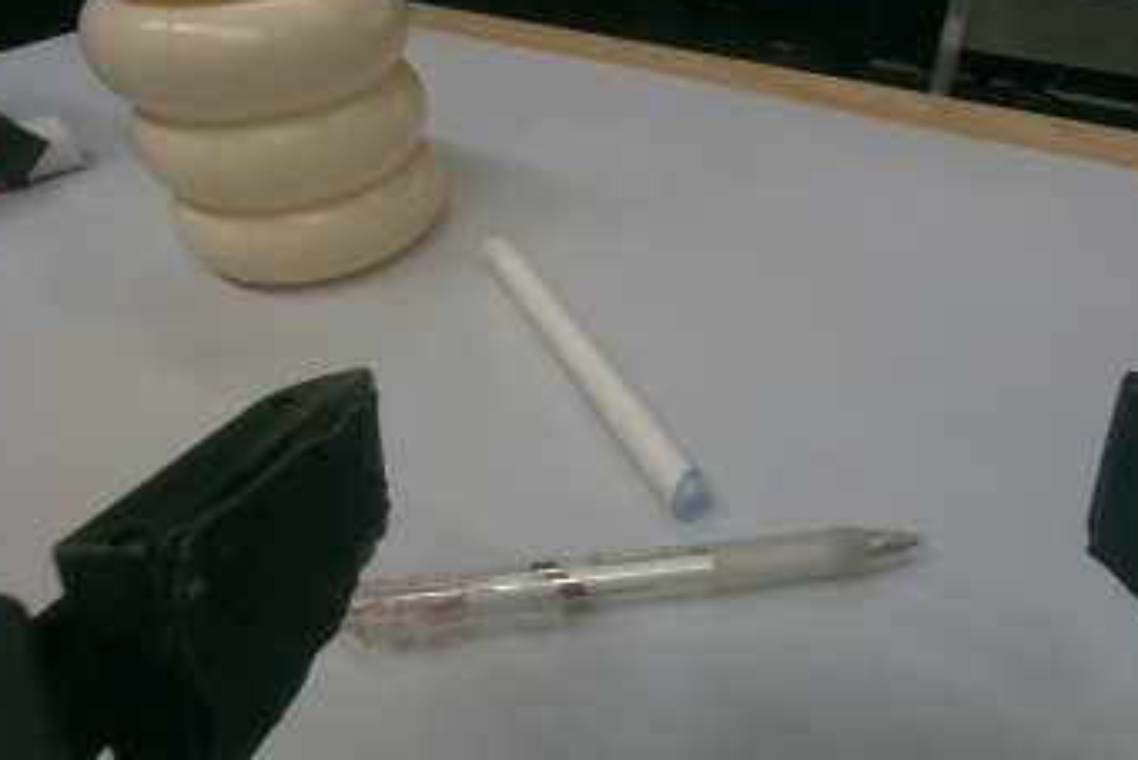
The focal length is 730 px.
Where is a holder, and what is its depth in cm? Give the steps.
Location: (262, 115)
Edges: (134, 144), (419, 85)
Size in pixels = sqrt((419 - 134)^2 + (144 - 85)^2) = 291 px
Physical size ≈ 9.6 cm
Distance from the camera = focal length * physical size / size in pixels = 730 * 9.6 / 291 = 24.1 cm
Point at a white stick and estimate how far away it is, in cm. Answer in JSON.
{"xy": [600, 369], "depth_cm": 22.4}
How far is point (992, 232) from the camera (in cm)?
29.9
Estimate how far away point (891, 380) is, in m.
0.234
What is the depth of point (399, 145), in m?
0.265
